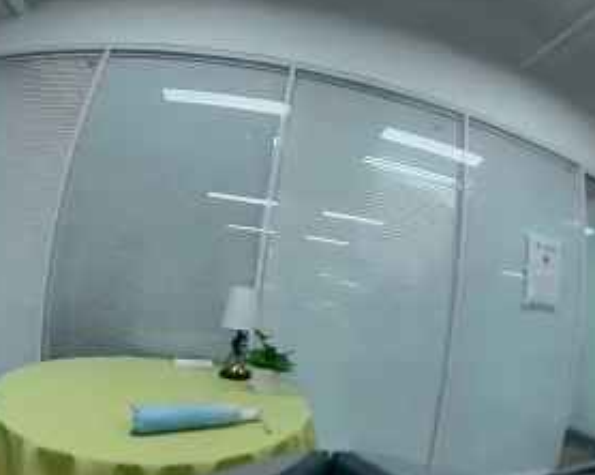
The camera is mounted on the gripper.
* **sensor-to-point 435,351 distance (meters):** 1.62
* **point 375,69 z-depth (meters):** 1.90
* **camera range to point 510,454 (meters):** 1.56
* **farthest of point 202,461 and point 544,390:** point 544,390
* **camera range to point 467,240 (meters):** 1.77
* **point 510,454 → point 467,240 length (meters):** 1.47
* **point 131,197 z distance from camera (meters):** 1.58
